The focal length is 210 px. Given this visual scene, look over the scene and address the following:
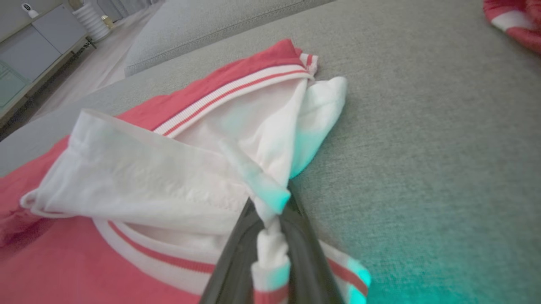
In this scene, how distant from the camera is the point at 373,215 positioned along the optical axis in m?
0.083

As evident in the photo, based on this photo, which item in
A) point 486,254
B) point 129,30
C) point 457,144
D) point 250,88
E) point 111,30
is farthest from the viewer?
point 111,30

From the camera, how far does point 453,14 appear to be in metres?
0.139

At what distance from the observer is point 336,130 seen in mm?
109

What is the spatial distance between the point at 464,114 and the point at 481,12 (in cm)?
10.5

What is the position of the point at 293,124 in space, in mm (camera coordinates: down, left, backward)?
(-21, -11, -99)

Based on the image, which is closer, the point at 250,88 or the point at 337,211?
the point at 337,211

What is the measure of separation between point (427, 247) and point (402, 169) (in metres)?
0.032

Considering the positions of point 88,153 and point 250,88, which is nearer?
point 88,153

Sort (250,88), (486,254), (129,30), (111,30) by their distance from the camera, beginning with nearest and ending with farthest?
(486,254) < (250,88) < (129,30) < (111,30)

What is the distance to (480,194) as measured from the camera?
7.6cm

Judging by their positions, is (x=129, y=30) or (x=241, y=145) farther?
(x=129, y=30)

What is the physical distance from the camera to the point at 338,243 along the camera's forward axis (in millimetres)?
81

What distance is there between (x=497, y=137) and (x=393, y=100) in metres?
0.046

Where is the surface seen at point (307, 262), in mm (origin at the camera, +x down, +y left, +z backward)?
(27, -11, -61)

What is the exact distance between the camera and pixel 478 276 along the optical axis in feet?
0.211

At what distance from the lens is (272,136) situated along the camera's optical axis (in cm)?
10.0

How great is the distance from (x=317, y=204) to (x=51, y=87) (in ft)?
10.042

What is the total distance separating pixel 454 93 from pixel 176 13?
576 mm

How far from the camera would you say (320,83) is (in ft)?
0.374

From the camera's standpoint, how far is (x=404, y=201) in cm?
8.2

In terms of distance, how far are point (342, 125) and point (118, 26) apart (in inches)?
150.07

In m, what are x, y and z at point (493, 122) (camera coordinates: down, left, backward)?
(-0.020, -0.098, -0.088)
